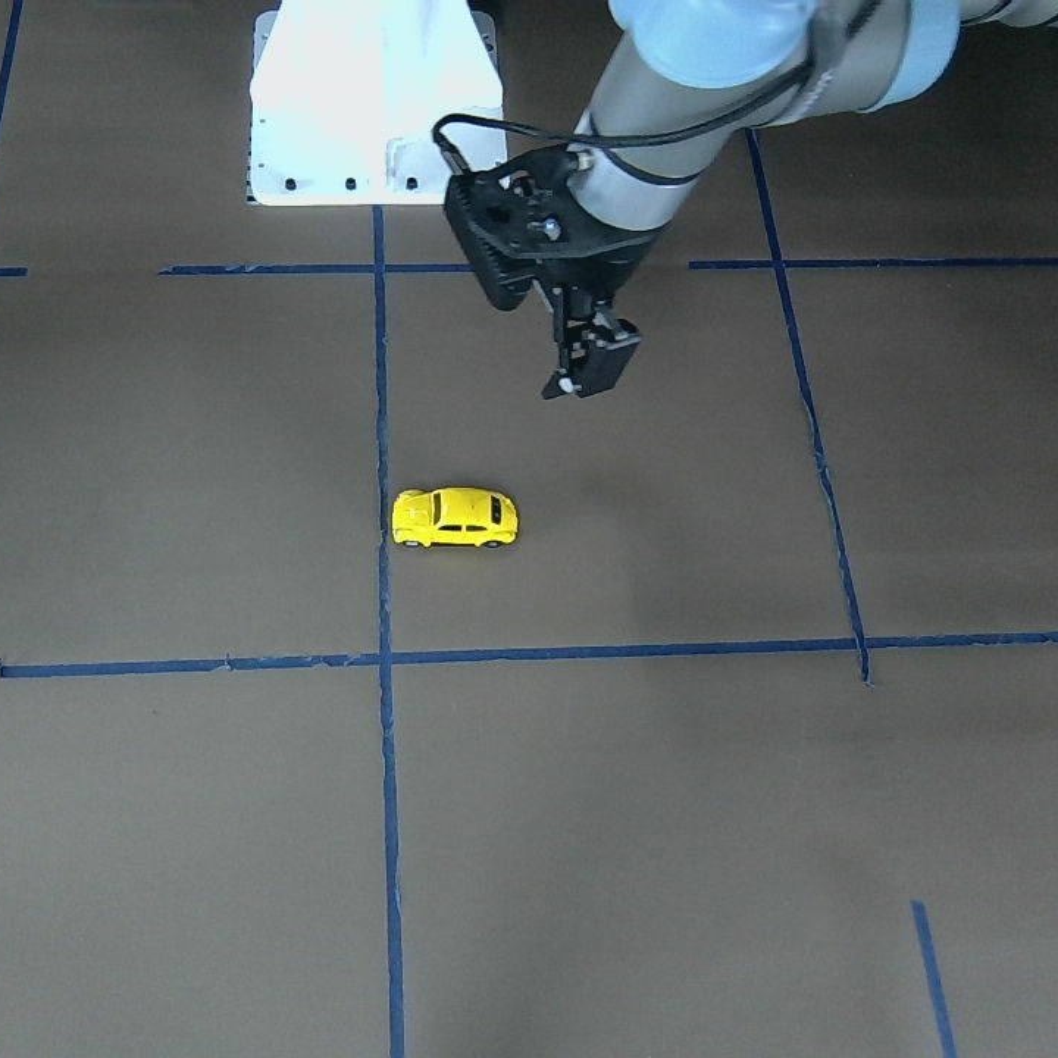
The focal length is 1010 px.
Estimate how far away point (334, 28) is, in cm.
93.4
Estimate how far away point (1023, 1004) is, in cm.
74.9
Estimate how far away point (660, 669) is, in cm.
84.2
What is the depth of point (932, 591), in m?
0.880
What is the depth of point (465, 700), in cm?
81.9
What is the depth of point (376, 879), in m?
0.762
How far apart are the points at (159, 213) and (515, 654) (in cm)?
57.0
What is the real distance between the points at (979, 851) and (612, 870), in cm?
28.8
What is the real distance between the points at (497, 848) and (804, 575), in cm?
35.6
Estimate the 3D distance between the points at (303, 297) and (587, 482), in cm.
32.7
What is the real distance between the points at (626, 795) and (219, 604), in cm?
36.6
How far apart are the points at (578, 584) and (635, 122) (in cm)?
43.1
